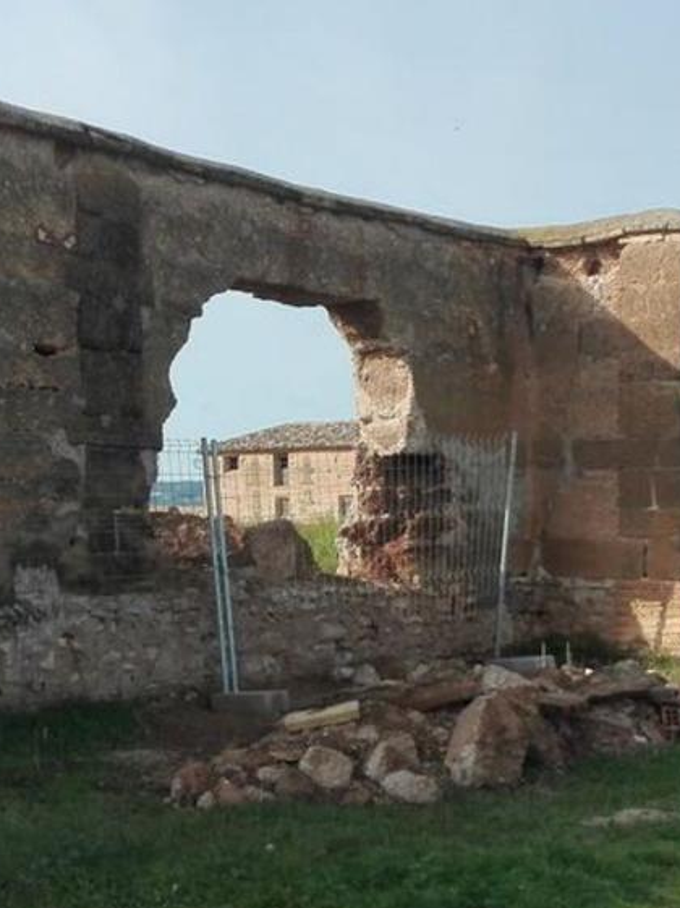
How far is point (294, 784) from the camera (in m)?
7.36
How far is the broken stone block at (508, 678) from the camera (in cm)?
914.5
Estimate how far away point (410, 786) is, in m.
7.34
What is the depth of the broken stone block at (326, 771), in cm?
744.5
